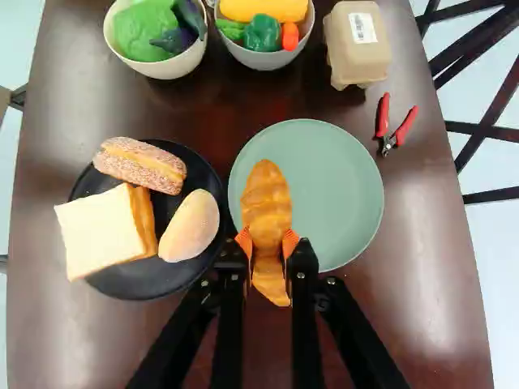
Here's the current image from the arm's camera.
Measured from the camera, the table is 12.4 inches away.
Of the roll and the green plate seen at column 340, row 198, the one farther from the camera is the green plate.
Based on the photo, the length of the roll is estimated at 4.3 inches.
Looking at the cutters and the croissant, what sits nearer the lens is the croissant.
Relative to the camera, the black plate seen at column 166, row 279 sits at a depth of 11.8 inches.
